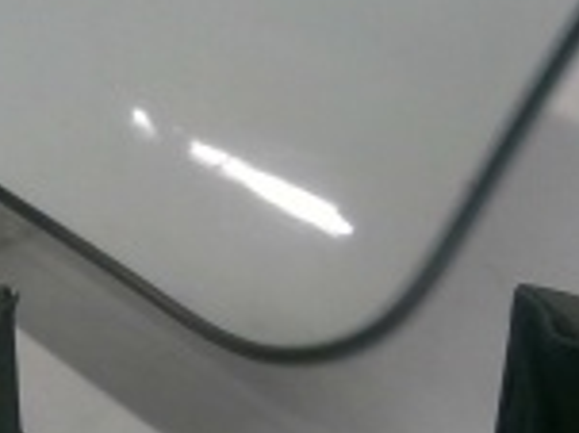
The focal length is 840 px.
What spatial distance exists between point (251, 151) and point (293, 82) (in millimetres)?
16

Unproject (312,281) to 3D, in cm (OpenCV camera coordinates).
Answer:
(0.4, 1.3, 16.1)

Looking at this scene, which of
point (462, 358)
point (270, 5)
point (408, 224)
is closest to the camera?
point (408, 224)

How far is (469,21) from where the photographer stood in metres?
0.17

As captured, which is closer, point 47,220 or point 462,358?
point 47,220

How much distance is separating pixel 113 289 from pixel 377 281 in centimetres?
7.8

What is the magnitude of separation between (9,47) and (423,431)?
0.13 meters

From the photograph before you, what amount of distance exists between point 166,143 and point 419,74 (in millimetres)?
53

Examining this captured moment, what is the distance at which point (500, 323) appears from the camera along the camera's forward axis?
221 mm

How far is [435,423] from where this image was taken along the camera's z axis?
191 millimetres

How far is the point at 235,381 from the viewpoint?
19.1 centimetres

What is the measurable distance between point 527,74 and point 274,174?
50 millimetres

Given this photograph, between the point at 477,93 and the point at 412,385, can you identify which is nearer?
the point at 477,93

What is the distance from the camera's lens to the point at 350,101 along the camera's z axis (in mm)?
170

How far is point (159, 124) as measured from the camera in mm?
180

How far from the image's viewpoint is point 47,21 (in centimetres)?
19.6

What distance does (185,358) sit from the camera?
0.636ft

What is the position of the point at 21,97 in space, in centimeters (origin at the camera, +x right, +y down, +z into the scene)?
(-6.3, -2.8, 19.1)

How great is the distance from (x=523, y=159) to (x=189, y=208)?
0.15 metres

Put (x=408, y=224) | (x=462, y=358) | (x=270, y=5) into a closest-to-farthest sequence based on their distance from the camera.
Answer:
(x=408, y=224) < (x=270, y=5) < (x=462, y=358)

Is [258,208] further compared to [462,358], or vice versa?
[462,358]

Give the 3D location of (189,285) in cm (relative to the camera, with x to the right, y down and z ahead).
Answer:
(-2.0, 1.4, 16.7)

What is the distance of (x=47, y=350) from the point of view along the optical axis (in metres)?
0.19
